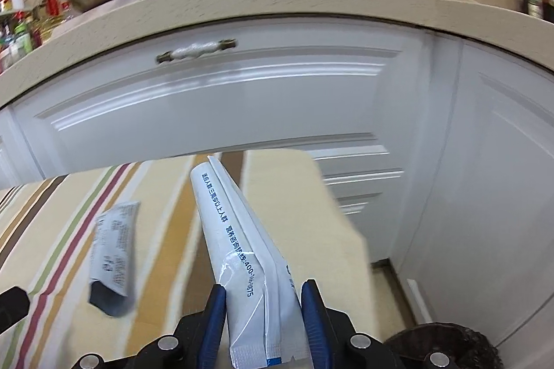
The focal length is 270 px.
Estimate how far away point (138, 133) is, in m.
0.407
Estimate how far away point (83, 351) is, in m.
0.136
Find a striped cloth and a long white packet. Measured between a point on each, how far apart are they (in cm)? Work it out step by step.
Striped cloth: pixel (48, 249), depth ≈ 21.3 cm
Long white packet: pixel (265, 325), depth ≈ 10.4 cm
Gap across the image ≈ 22.4 cm
Depth gap = 21.3 - 10.4 = 10.9 cm
Distance = sqrt(gap across the image^2 + depth gap^2) = sqrt(22.4^2 + 10.9^2) = 24.9 cm
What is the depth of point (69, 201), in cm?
27.6
